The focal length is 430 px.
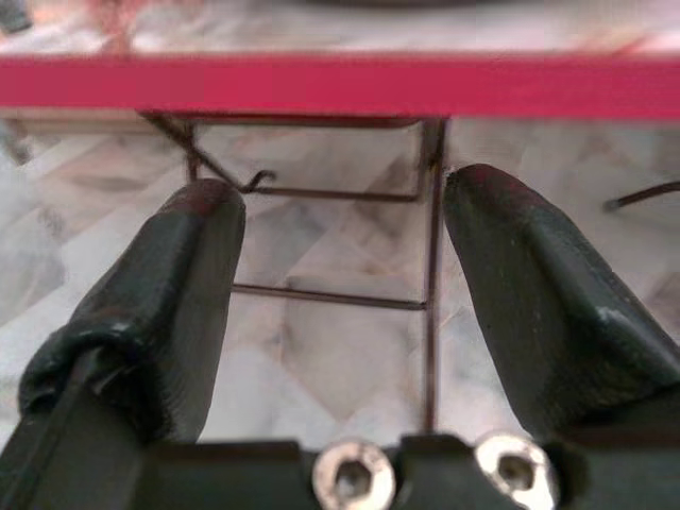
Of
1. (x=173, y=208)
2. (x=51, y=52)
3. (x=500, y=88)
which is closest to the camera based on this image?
(x=173, y=208)

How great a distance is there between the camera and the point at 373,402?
2.533 feet

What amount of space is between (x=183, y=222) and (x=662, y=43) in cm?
13.6

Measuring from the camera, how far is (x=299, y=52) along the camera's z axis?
140 millimetres

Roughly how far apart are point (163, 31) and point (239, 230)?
0.097 m

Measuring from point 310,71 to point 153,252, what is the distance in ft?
0.322

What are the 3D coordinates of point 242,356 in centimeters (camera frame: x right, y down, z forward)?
(-19.6, 21.7, 85.9)

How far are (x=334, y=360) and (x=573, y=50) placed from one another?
76.8cm

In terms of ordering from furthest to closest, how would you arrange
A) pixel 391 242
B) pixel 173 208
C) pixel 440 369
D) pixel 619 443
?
1. pixel 391 242
2. pixel 440 369
3. pixel 173 208
4. pixel 619 443

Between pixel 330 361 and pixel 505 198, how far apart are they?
2.599 ft

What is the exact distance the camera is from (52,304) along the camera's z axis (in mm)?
998

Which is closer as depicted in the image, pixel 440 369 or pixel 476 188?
pixel 476 188

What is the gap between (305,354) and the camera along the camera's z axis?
2.787 feet

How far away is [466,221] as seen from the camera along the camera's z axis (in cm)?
9.2

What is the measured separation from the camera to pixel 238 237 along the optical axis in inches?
3.95

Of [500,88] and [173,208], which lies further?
[500,88]

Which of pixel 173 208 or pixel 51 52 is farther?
pixel 51 52

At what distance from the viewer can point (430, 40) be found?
0.132 meters

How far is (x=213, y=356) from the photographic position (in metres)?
0.074

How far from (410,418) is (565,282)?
0.753m

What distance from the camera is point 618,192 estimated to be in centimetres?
96.8

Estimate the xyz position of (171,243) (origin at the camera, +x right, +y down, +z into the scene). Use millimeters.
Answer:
(-26, -1, 65)

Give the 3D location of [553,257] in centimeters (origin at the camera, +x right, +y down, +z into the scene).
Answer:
(3.1, 0.1, 6.1)
